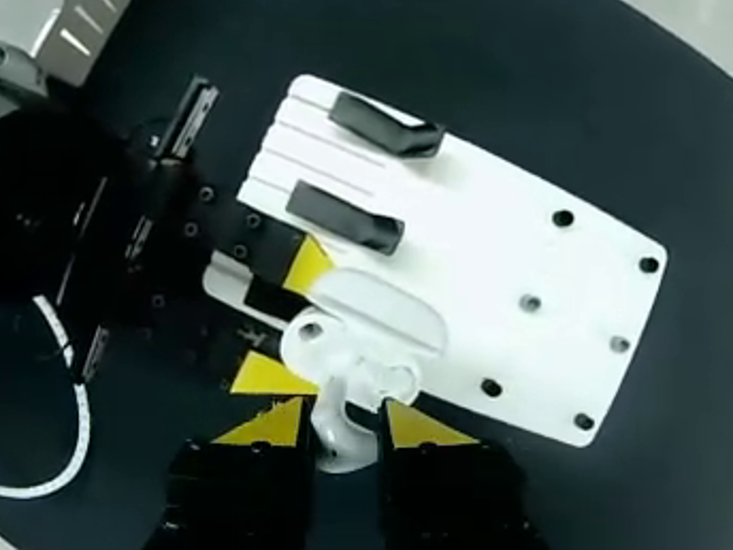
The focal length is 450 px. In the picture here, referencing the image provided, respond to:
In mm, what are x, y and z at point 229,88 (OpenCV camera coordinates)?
(-96, -129, 284)

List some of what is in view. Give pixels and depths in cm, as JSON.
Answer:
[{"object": "case", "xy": [369, 327], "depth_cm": 14.5}]

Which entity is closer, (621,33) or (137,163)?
(137,163)

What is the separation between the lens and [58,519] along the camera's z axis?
11.66 inches

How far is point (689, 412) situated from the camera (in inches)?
11.73

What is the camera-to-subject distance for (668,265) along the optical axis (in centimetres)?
29.2

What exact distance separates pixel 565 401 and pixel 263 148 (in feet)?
0.886

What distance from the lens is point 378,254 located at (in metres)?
0.281

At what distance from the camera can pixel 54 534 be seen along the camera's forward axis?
0.974 ft

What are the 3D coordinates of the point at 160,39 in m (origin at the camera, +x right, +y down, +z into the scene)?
(-0.156, -0.177, 0.282)

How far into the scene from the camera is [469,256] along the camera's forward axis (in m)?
0.282

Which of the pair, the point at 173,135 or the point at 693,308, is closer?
the point at 173,135

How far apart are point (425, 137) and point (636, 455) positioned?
0.981ft

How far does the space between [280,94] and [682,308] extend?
0.347 metres

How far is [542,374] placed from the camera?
286 mm

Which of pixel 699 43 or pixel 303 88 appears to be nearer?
pixel 303 88

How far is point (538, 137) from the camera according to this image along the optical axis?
28.8cm

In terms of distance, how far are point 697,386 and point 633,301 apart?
117mm
